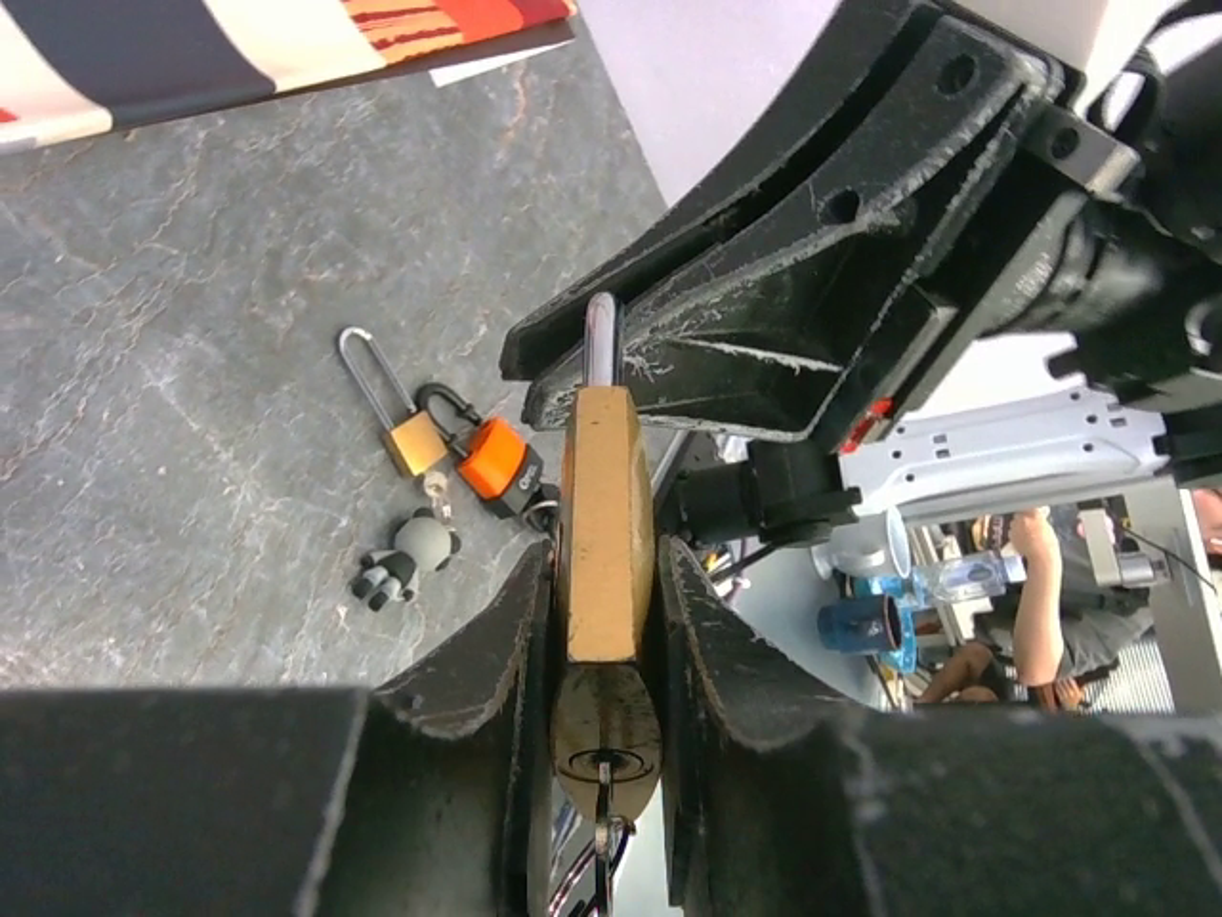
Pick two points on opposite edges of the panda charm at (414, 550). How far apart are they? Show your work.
True size ≈ 5.1 cm
Opposite edges: (365, 600), (442, 523)
Size in the image = √((442 - 365)² + (600 - 523)²) = 109 px
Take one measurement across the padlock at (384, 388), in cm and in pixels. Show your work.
True size ≈ 8.1 cm
Opposite edges: (351, 327), (428, 468)
Size in the image = √((428 - 351)² + (468 - 327)²) = 161 px
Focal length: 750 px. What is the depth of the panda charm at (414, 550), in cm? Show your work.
Distance from the camera = focal length · true size / size in the image = 750 · 5.1 / 109 = 35.1 cm
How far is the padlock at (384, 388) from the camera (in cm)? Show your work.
Distance from the camera = focal length · true size / size in the image = 750 · 8.1 / 161 = 37.7 cm
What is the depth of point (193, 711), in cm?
3.4
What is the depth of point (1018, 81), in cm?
14.2
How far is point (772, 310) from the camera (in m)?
0.184
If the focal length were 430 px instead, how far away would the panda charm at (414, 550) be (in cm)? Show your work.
Distance from the camera = focal length · true size / size in the image = 430 · 5.1 / 109 = 20.1 cm
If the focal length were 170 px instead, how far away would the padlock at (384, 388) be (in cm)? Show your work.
Distance from the camera = focal length · true size / size in the image = 170 · 8.1 / 161 = 8.6 cm
